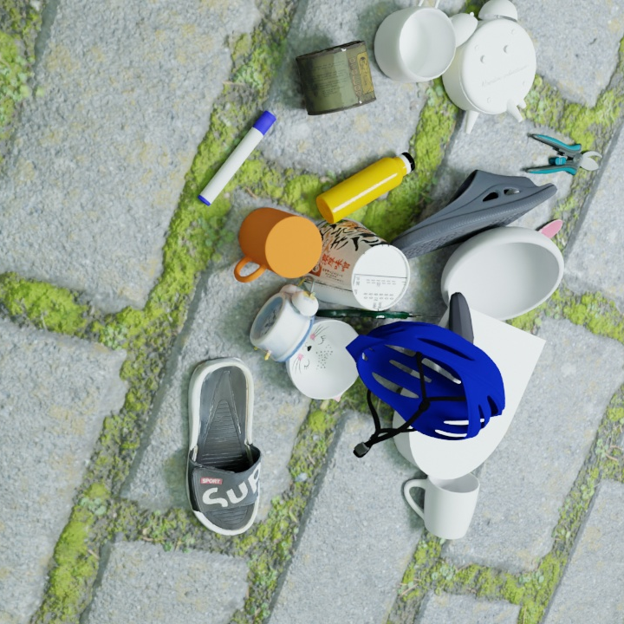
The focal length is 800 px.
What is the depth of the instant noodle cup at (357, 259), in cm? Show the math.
Opposite edges: (304, 276), (410, 276)
True size across the line of sight ≈ 14.1 cm
Size in pixels = 410 − 304 = 106 px
Distance = focal length × true size ÷ size in pixels = 800 × 14.1 ÷ 106 = 106.4 cm
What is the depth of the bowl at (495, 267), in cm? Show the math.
Opposite edges: (441, 274), (563, 274)
True size across the line of sight ≈ 18.0 cm
Size in pixels = 563 − 441 = 122 px
Distance = focal length × true size ÷ size in pixels = 800 × 18.0 ÷ 122 = 118.0 cm
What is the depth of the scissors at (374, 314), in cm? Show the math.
Opposite edges: (316, 313), (418, 314)
True size across the line of sight ≈ 14.6 cm
Size in pixels = √((418 − 316)² + (314 − 313)²) = 102 px
Distance = focal length × true size ÷ size in pixels = 800 × 14.6 ÷ 102 = 114.5 cm
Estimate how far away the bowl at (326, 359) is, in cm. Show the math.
Opposite edges: (323, 319), (322, 400)
True size across the line of sight ≈ 11.4 cm
Size in pixels = √((323 − 322)² + (400 − 319)²) = 81 px
Distance = focal length × true size ÷ size in pixels = 800 × 11.4 ÷ 81 = 112.6 cm
